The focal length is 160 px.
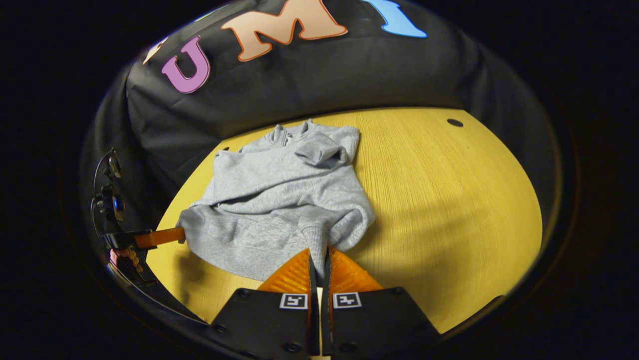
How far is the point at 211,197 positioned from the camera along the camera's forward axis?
32.4cm

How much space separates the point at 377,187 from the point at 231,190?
0.282 m

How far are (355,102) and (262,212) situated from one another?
1.607 feet

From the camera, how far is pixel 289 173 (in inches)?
10.93

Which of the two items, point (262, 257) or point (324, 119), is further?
point (324, 119)

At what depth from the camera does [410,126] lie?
1.233 ft

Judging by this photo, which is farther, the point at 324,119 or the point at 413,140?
the point at 324,119

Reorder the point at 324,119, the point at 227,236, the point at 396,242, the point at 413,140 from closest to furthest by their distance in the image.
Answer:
the point at 396,242 → the point at 227,236 → the point at 413,140 → the point at 324,119

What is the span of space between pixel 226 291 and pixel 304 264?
0.214m

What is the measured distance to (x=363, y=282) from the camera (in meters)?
0.082

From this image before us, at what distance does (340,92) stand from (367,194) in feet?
1.352

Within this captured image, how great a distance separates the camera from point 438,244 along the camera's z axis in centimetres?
16.3

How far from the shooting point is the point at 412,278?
0.477 feet

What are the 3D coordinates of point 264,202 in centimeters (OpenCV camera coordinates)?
(-9.7, 3.6, 26.6)

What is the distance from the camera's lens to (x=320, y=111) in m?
0.527

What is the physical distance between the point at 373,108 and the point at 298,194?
18.68 inches

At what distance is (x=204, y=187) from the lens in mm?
407

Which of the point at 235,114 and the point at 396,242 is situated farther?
the point at 235,114

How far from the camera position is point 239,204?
286 millimetres

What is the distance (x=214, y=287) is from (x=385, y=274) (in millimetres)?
291

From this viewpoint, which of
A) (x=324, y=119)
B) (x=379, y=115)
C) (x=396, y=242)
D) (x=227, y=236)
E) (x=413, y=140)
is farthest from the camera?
(x=324, y=119)

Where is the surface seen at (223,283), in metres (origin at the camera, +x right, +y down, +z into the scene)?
(-0.171, 0.199, 0.192)

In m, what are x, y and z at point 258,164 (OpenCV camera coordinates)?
(-0.147, -0.055, 0.365)
